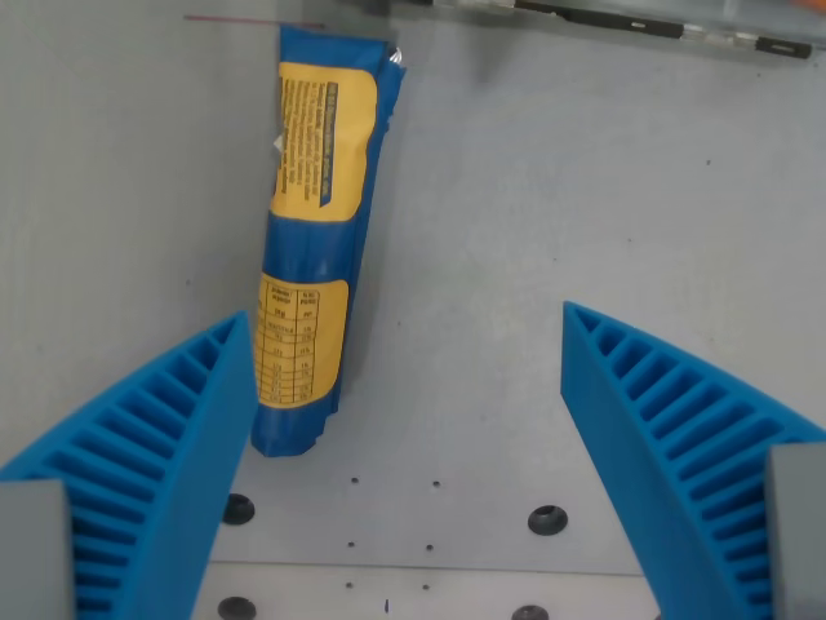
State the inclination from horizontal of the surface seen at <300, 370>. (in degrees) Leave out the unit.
23
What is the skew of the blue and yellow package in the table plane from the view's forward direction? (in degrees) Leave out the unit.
11
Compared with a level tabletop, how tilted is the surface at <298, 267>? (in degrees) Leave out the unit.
8
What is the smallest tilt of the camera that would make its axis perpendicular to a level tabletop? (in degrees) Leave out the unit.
26
